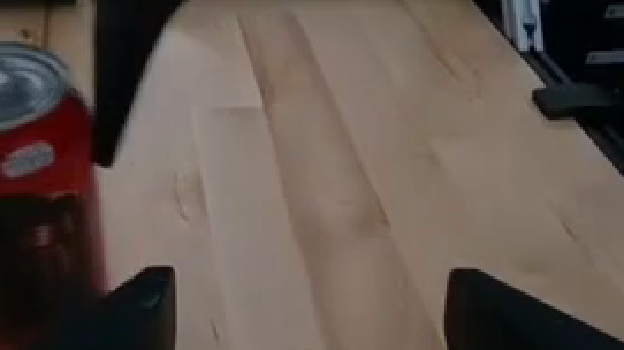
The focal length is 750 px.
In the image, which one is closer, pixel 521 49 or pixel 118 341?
pixel 118 341

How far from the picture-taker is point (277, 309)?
0.335 meters

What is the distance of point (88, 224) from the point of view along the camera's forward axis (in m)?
0.268

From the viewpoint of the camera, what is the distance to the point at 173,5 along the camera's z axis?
0.800 ft

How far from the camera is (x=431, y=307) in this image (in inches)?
13.68

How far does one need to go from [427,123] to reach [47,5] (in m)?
0.289

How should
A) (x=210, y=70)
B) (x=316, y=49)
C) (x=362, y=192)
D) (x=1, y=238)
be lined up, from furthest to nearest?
1. (x=316, y=49)
2. (x=210, y=70)
3. (x=362, y=192)
4. (x=1, y=238)

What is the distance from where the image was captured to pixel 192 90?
467 mm

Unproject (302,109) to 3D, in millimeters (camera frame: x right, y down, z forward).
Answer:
(-7, -41, 463)

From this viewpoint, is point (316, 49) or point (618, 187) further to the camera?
point (316, 49)

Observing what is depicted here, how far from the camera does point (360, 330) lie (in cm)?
33.1

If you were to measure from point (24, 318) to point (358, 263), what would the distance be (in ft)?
0.533

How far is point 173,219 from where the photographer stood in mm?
374

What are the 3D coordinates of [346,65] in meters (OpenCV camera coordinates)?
(0.022, -0.074, 0.509)

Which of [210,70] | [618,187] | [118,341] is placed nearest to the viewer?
[118,341]

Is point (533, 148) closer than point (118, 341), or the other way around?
point (118, 341)

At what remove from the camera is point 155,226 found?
1.207 ft

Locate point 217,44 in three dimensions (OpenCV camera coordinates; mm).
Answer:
(-66, -90, 515)

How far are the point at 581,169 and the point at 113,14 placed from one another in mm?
300

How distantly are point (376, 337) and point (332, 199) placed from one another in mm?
92

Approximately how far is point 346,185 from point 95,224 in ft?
0.557

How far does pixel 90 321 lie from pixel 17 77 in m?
0.176

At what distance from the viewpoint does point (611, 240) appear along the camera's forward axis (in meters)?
0.398
